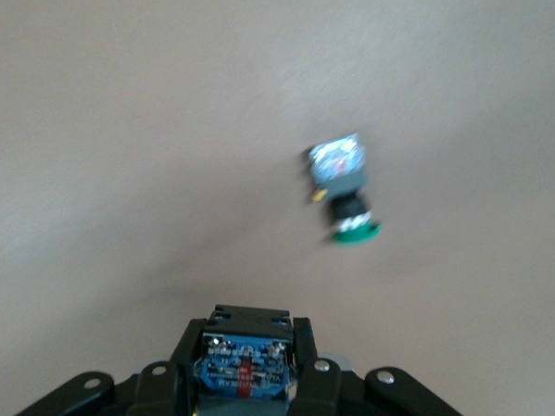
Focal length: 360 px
camera-to-spot at (54, 14) distance = 25.5 centimeters
the spot at (539, 221) depth from viewpoint = 30.0 centimeters
the green cap at pixel (358, 233) z distance from camera = 26.9 centimeters
